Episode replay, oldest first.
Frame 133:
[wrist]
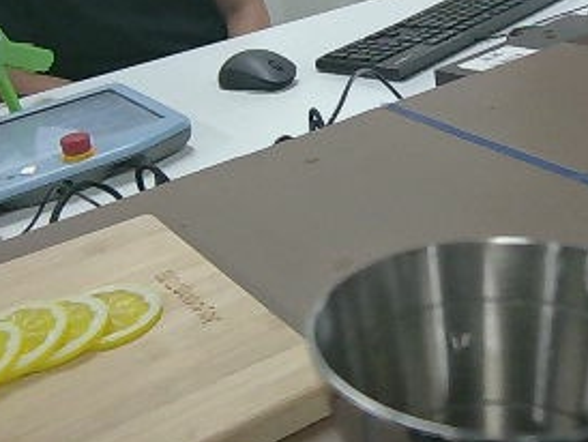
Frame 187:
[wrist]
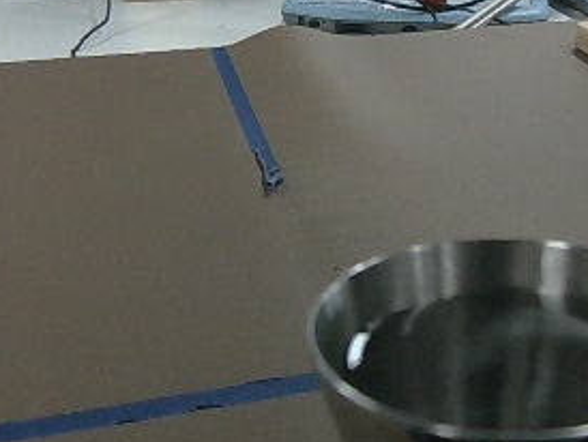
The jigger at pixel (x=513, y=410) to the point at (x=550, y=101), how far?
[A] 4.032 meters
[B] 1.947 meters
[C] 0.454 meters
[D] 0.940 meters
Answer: [C]
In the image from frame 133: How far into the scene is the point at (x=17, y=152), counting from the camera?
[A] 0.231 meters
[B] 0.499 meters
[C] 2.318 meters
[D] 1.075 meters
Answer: [D]
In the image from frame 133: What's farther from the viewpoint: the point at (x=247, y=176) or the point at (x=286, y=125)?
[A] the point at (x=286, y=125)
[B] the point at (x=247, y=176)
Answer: [A]
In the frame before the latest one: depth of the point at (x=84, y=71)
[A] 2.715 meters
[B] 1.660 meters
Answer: [B]
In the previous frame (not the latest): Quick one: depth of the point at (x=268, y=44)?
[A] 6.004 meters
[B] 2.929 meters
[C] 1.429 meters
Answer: [C]
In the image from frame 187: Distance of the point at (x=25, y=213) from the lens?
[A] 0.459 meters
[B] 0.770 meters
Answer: [A]
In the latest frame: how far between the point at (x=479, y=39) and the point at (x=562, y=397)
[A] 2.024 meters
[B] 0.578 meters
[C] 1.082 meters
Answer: [B]
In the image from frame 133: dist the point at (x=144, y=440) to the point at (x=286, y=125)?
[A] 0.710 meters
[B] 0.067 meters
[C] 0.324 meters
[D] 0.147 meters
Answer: [A]
